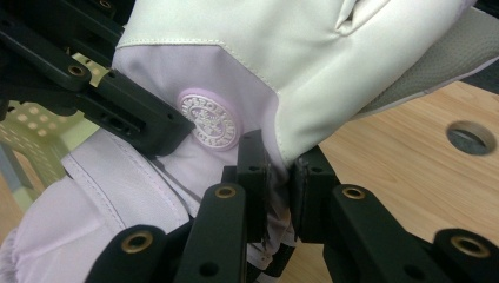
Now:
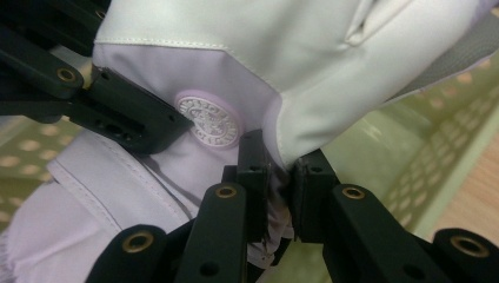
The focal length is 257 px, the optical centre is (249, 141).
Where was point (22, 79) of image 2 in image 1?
moved
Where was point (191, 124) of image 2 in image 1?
moved
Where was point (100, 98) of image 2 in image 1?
moved
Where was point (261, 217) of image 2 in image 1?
on the gripper
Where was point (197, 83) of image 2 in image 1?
moved
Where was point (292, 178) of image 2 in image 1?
on the gripper
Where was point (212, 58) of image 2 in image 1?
moved
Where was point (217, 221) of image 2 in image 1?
on the gripper
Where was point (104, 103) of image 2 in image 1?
moved
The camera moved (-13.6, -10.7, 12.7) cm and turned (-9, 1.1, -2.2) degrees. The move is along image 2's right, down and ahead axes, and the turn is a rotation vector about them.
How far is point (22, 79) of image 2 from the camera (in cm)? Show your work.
Same point in image 1: it moved, so can't triangulate
Depth by eye ~ 7.2 cm
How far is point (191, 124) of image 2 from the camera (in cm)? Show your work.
Same point in image 1: it moved, so can't triangulate
Depth by eye ~ 9.2 cm
